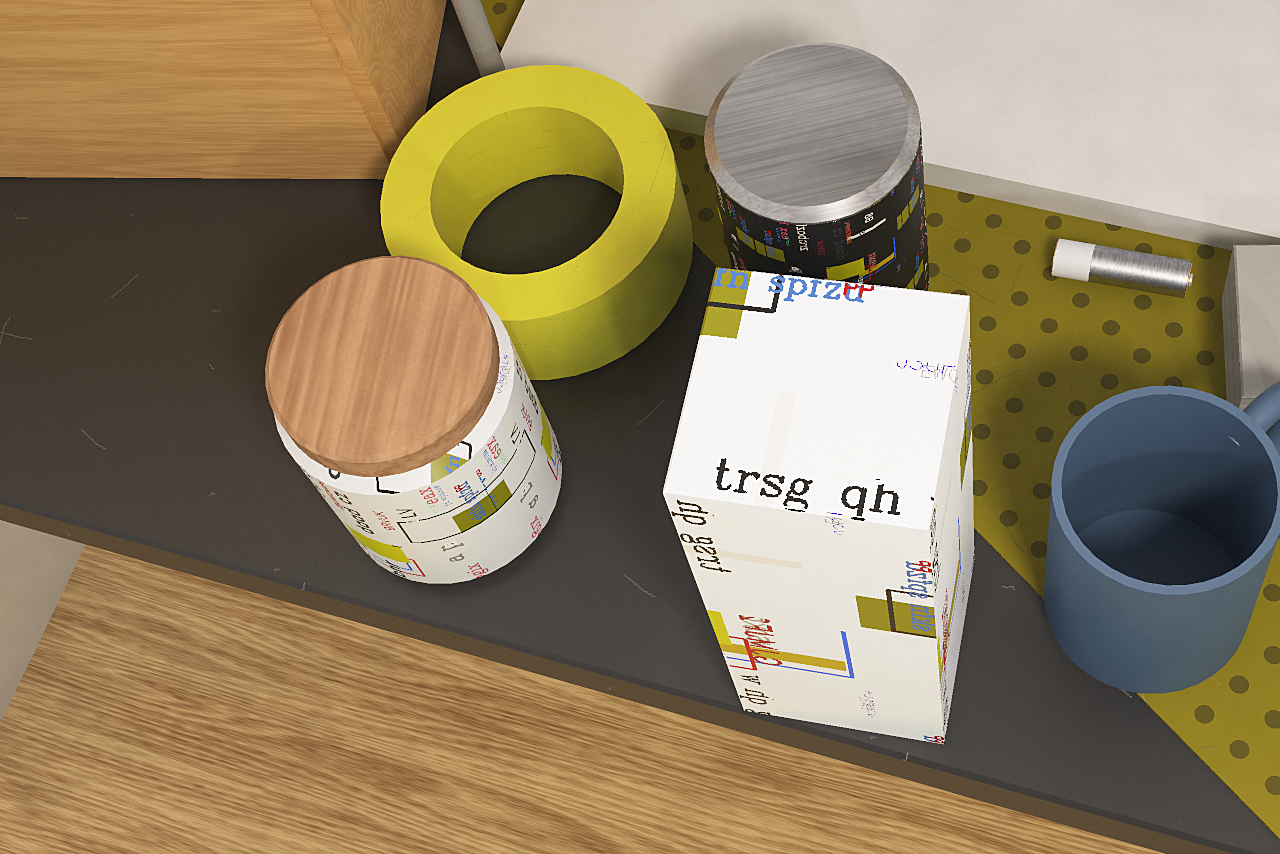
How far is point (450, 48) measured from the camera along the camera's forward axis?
0.833 meters

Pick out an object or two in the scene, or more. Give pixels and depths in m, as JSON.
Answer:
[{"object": "jar", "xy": [414, 418], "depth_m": 0.630}, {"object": "can", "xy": [821, 168], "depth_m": 0.643}]

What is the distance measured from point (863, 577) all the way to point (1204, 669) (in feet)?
0.569

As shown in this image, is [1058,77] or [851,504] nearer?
[851,504]

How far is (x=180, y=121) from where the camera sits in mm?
784

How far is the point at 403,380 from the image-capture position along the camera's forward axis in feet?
2.091

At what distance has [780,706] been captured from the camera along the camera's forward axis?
66.6cm

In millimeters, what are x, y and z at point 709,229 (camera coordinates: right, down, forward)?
(28, -79, 770)

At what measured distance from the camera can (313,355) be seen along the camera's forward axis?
64.7 cm

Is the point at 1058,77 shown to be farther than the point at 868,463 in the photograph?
Yes

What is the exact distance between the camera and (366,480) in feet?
2.106

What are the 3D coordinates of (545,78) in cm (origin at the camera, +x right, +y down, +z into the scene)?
(-3.7, -13.7, 75.6)

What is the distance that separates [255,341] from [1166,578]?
370 millimetres

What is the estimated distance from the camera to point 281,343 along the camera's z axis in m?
0.652

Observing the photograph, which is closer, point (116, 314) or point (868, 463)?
point (868, 463)

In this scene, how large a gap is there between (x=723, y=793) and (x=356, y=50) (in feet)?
2.904

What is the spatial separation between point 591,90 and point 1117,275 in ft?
0.701

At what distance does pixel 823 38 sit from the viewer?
78.3 centimetres
